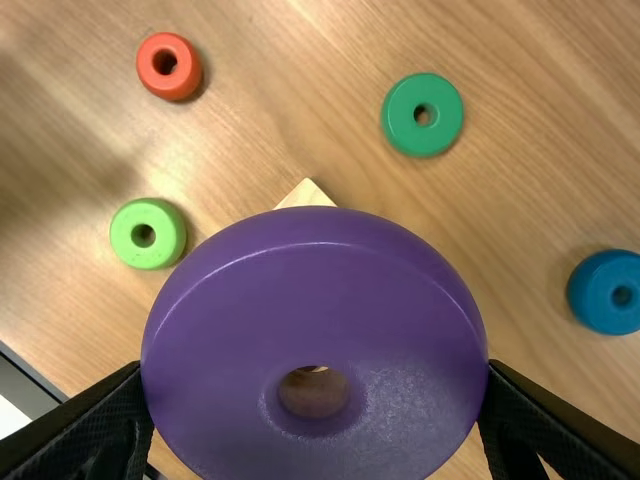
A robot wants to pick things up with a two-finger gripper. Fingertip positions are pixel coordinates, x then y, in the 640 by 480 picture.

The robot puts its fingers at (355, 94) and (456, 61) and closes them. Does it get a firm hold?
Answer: No

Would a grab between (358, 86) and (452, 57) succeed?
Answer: No

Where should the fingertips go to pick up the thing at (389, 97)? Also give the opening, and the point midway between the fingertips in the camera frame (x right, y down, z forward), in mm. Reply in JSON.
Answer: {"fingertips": [[389, 70], [444, 165]], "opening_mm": 80, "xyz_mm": [76, -91, 285]}

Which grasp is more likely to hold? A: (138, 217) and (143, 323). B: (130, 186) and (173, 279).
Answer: B

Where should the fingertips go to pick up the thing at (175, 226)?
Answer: [[137, 185], [169, 279]]

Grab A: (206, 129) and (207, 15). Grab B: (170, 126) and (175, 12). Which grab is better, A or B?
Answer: B

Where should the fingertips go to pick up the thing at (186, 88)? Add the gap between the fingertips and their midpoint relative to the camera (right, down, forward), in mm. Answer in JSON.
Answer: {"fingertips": [[144, 105], [203, 35]], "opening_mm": 65, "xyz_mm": [-100, -123, 276]}

